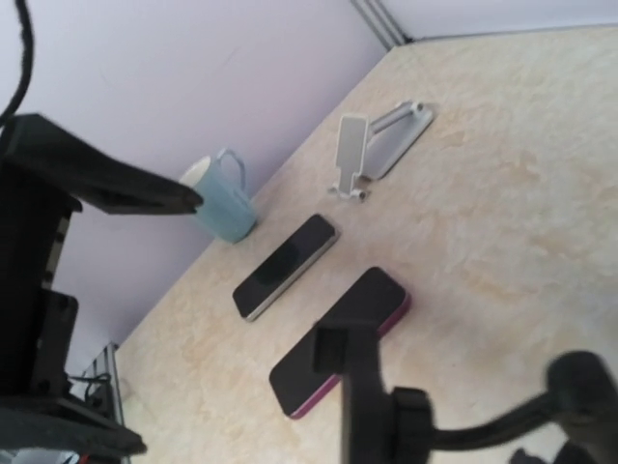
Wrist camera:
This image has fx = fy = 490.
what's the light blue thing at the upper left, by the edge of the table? a mug
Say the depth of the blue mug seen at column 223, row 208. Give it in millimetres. 674 millimetres
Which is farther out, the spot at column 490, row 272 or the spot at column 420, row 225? The spot at column 420, row 225
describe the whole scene A tilted view of a beige, marble-patterned tabletop with two dark-faced phones, one silver-edged and one magenta-edged. A light blue mug and a silver-grey folding stand sit further back, with a pale wall or panel behind. Black gripper parts fill the left side and the bottom of the frame.
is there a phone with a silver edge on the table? Yes, there's a dark-faced phone with a silver edge.
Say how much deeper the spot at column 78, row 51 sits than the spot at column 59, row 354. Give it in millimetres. 459 millimetres
